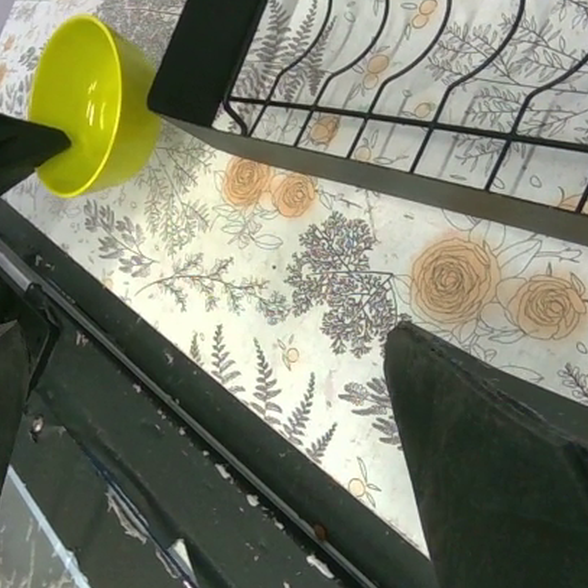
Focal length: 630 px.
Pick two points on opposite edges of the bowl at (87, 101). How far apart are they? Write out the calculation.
True size ~ 10.9 cm
Opposite edges: (81, 14), (102, 189)
Size in the image = sqrt((102 - 81)**2 + (189 - 14)**2) = 176 px
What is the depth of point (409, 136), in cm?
31.0
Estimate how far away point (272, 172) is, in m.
0.369
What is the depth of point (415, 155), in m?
0.306
